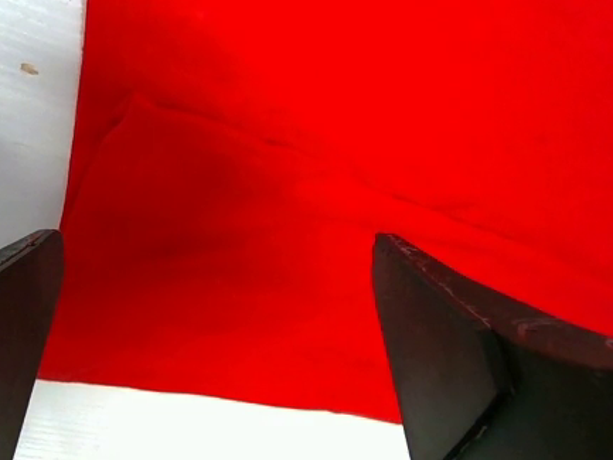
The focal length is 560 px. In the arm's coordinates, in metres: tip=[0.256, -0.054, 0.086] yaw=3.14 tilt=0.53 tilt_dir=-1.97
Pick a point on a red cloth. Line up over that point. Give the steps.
Red cloth: at (425, 38)
Spot straight below the gripper: (179, 150)
Offset right in the image ≈ 0.099 m
Offset up in the image ≈ 0.039 m
Image right, in the arm's axes = (cos(yaw), sin(yaw)) = (cos(3.14), sin(3.14)) = (-1.000, 0.002)
Image up, in the arm's axes = (-sin(yaw), cos(yaw)) = (-0.002, -1.000)
Move = offset right × image right + offset up × image up = 0.099 × (-1.000, 0.002) + 0.039 × (-0.002, -1.000) = (-0.099, -0.039) m
New position = tip + move = (0.256, -0.054) + (-0.099, -0.039) = (0.157, -0.093) m
Length of the move = √((-0.099)² + (-0.039)²) = 0.106 m
Already lined up (within 0.02 m)? 0.106 ≥ 0.02, so no
